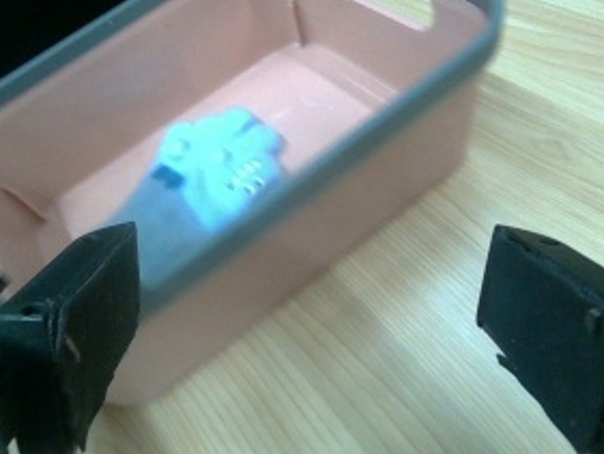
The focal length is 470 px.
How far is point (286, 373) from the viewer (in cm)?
22.4

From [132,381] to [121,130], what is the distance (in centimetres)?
19.0

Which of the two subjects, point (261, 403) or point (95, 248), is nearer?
point (95, 248)

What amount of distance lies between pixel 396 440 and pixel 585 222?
0.455ft

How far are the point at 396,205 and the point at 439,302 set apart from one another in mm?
54

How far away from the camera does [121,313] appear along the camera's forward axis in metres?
0.084

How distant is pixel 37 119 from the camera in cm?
28.1

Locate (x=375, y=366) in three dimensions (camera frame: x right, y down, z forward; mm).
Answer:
(33, 64, 218)

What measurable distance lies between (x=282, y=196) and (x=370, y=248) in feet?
0.308

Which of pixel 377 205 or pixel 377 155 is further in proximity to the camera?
pixel 377 205

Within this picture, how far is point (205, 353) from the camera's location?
0.740 feet

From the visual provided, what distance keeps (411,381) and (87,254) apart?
0.171 m

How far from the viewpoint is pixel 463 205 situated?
256 millimetres

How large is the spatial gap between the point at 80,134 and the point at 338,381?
0.230 metres

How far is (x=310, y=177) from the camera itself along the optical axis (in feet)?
0.573

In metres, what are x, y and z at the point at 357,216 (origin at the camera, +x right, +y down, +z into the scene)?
(0.026, -0.005, 0.228)

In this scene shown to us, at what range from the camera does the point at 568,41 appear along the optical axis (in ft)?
1.004

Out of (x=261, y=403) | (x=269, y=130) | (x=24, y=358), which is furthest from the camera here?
(x=269, y=130)

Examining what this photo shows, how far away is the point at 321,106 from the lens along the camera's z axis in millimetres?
316

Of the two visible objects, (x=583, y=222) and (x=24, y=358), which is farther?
(x=583, y=222)

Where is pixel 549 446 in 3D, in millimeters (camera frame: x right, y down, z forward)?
(96, 86, 188)

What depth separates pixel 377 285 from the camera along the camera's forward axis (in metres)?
0.240

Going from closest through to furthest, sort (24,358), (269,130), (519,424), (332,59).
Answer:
1. (24,358)
2. (519,424)
3. (269,130)
4. (332,59)
